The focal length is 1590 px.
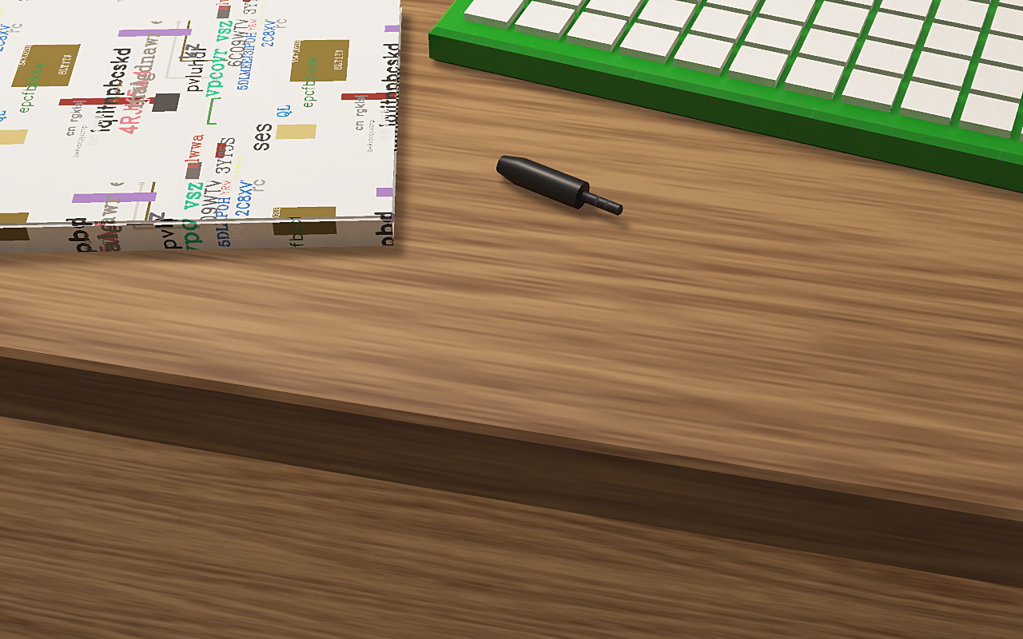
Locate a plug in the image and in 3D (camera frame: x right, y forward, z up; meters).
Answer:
(552, 184), at (0.013, 0.495, 0.042)

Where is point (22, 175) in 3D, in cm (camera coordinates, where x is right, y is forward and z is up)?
(-15.2, 49.2, 4.5)

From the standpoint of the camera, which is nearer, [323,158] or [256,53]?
[323,158]

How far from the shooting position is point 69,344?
45.2cm

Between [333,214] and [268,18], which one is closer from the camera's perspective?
[333,214]

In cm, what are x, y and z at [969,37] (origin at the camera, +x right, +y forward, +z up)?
(15.5, 53.9, 9.6)

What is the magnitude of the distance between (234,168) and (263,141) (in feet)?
0.05

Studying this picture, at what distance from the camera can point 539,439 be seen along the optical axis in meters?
0.43

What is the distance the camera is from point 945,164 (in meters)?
0.51

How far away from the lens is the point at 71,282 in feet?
1.55

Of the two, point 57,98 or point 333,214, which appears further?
point 57,98

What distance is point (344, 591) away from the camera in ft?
4.38

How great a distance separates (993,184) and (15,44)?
0.33 meters

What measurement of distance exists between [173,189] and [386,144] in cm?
6.8

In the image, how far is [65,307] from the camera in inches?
18.26

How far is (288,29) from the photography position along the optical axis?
0.55 metres

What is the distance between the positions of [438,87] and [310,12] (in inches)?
2.21

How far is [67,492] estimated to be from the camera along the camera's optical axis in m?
1.42
